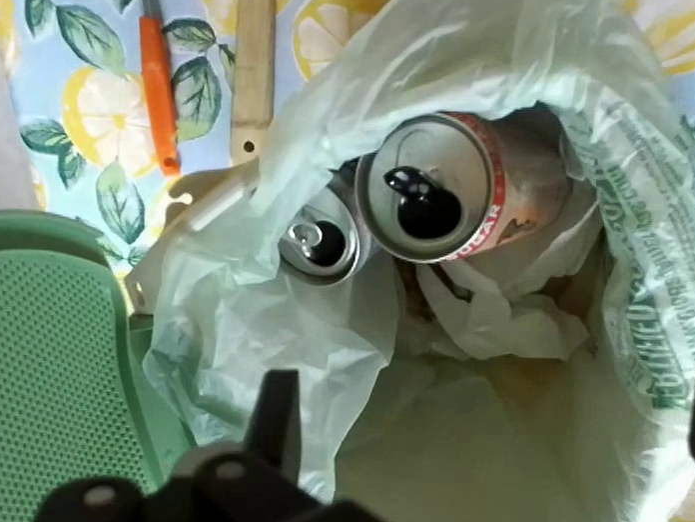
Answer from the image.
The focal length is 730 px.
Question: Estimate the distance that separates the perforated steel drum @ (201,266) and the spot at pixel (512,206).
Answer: I'd need a view that shows the perforated steel drum, and this one doesn't.

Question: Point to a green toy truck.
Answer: I can't spot any green toy truck.

